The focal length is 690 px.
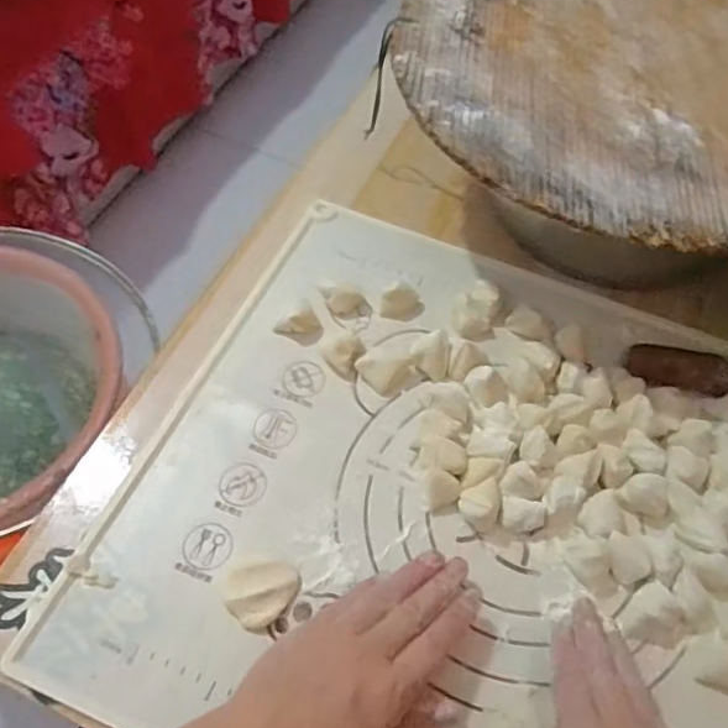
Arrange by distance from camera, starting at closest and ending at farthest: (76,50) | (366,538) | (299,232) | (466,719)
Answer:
(466,719) < (366,538) < (299,232) < (76,50)

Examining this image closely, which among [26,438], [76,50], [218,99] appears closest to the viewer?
[26,438]

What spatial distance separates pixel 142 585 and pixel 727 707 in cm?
34.0

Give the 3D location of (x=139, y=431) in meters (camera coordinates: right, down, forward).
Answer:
(-0.147, 0.046, 0.455)

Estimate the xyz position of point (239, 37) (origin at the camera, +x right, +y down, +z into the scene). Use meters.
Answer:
(-0.239, -0.626, 1.381)

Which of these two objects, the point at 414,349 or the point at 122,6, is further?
the point at 122,6

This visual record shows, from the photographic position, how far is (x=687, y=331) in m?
0.50

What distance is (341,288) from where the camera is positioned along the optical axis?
51.2cm

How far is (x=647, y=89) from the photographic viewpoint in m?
0.48

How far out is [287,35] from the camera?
1637mm

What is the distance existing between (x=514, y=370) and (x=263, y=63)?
4.272 ft

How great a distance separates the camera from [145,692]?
1.200 ft

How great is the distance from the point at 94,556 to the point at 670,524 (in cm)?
35.9

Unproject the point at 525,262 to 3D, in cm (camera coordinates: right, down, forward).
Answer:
(13.4, -8.2, 57.1)

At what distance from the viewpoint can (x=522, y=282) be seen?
539 millimetres

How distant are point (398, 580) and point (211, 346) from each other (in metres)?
0.22

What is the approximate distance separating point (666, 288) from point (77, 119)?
0.93 meters

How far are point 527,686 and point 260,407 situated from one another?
24.1 centimetres

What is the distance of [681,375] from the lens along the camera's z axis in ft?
1.58

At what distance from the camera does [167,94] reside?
1286 millimetres

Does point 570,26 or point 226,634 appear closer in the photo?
point 226,634

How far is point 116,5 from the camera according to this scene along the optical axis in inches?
42.96

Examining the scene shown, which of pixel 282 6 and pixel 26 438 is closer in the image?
pixel 26 438
